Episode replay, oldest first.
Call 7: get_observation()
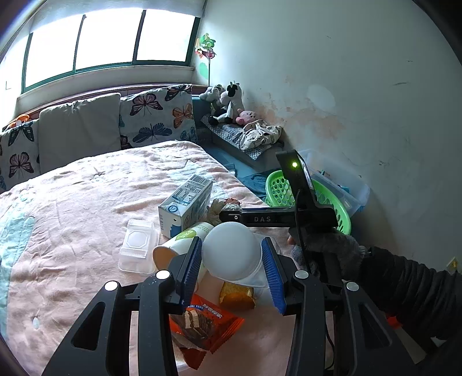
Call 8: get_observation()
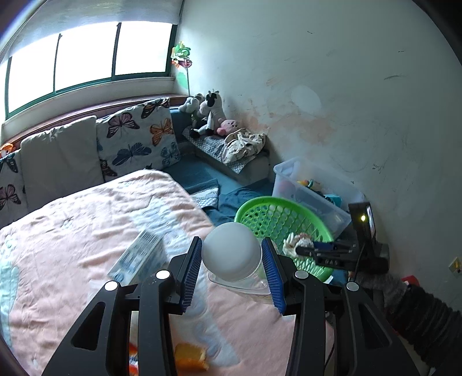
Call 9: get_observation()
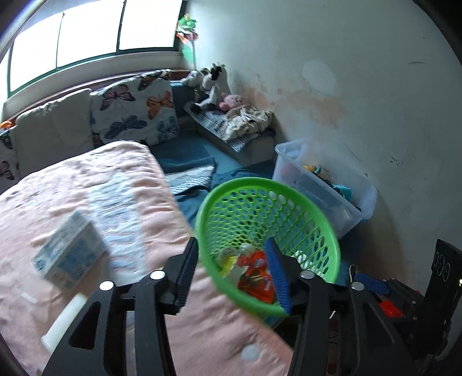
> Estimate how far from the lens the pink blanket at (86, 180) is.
around 30.0cm
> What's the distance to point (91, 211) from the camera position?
around 25.0cm
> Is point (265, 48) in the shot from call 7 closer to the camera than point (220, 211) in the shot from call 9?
no
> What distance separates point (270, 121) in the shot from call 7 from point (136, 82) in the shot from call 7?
around 141.1cm
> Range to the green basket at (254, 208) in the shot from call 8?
around 47.0cm
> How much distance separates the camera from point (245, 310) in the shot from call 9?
around 19.0cm
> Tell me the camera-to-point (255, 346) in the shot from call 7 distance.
around 16.3cm
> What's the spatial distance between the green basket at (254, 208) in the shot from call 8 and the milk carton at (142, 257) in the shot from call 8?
around 31.5cm
